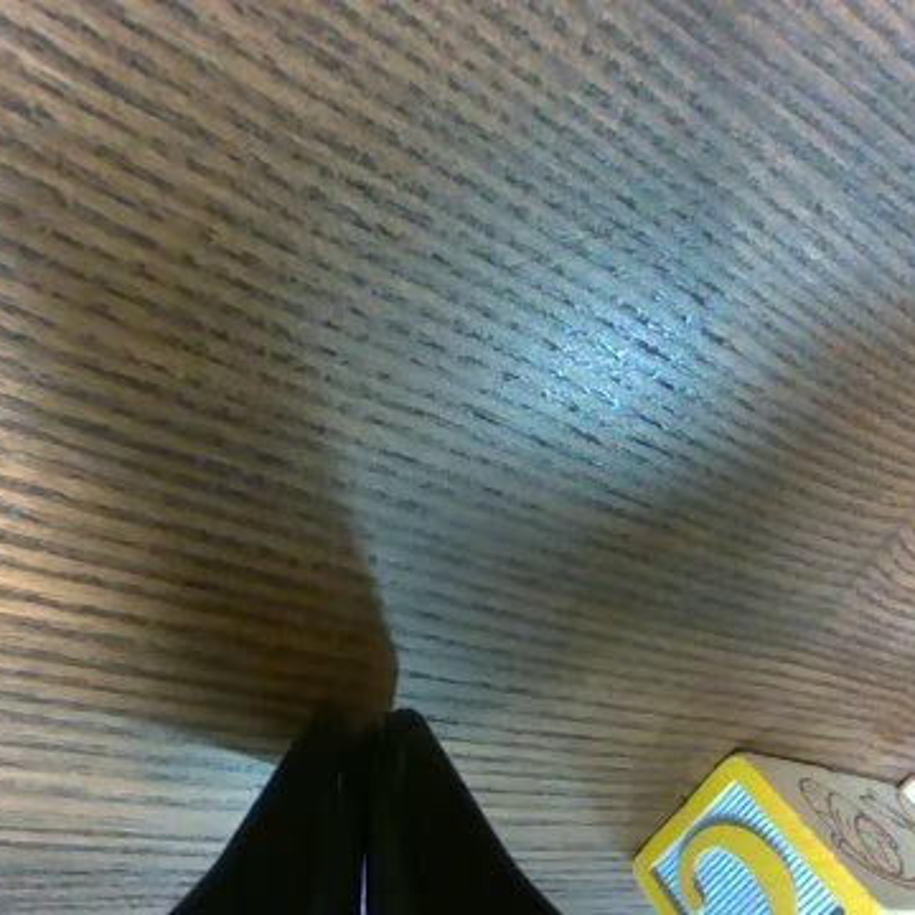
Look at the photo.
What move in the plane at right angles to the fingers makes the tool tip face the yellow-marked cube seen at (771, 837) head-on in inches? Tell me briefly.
Approximately 2.4 inches to the right and 1.2 inches down.
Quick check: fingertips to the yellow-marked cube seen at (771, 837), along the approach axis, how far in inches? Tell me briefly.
0.5 inches or so.
